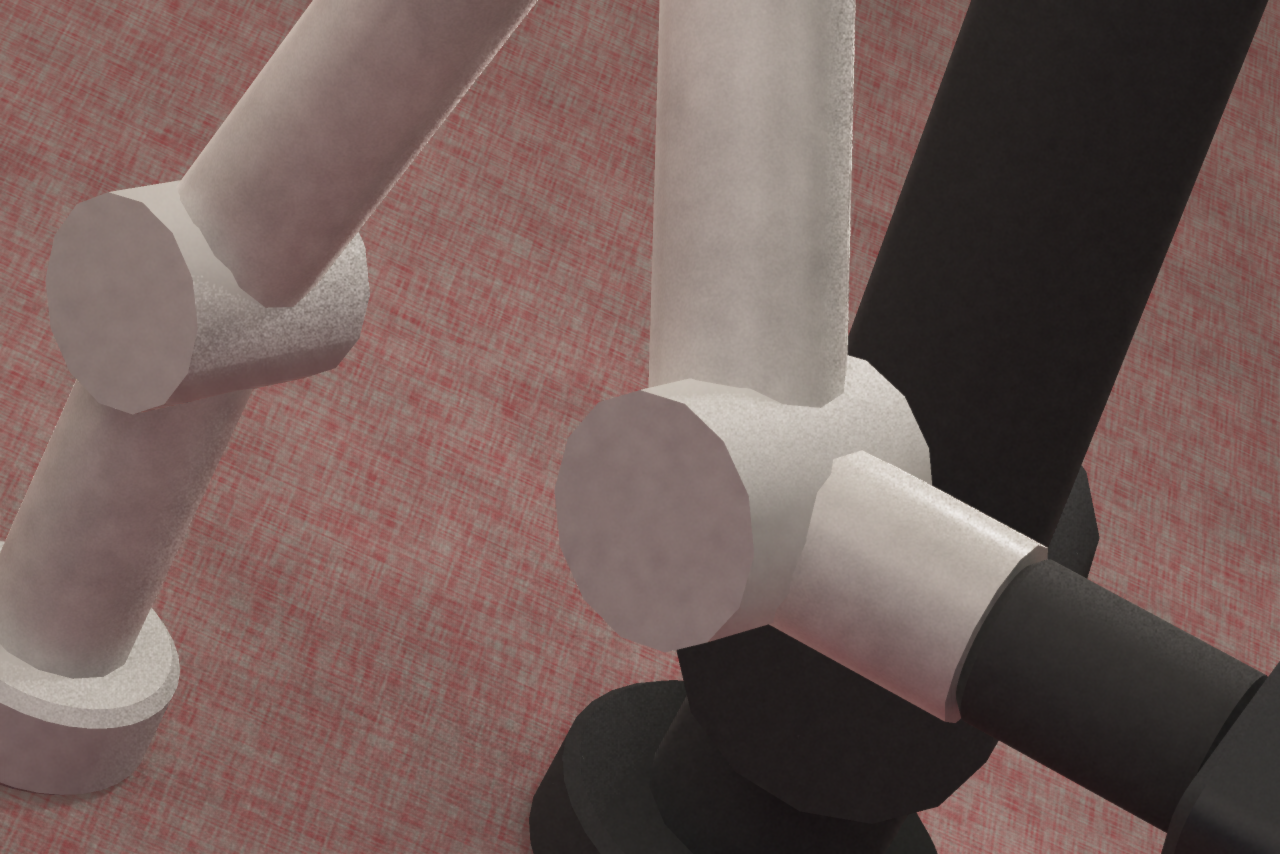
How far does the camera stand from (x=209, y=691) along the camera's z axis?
1.484 metres

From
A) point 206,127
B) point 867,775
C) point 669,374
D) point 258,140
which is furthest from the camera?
point 206,127

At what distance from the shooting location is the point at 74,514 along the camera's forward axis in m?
1.372

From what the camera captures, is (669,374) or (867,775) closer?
(669,374)

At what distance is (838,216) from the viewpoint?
114.0cm

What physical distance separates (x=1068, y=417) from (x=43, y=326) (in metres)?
0.397

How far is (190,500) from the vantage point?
54.21 inches

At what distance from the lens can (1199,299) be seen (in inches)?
77.07

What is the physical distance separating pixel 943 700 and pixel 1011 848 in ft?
1.629

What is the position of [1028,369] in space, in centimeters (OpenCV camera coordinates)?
(11.0, -1.6, 135.6)

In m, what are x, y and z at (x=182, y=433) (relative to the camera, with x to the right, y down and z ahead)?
(-0.130, 0.002, 1.353)

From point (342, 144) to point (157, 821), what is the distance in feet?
0.814

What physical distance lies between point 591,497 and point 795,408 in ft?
0.173

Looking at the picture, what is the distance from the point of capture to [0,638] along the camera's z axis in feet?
4.597

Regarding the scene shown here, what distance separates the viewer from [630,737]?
149.4 cm

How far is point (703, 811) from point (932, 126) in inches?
9.23

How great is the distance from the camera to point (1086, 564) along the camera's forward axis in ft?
4.797

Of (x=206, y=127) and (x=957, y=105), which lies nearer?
(x=957, y=105)

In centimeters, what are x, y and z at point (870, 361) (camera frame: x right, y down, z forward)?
(6.7, -1.9, 138.0)

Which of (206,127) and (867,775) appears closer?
(867,775)

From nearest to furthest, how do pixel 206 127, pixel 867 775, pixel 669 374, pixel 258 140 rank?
1. pixel 669 374
2. pixel 258 140
3. pixel 867 775
4. pixel 206 127

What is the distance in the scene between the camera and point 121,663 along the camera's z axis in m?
1.416

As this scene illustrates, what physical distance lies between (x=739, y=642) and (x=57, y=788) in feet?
0.675
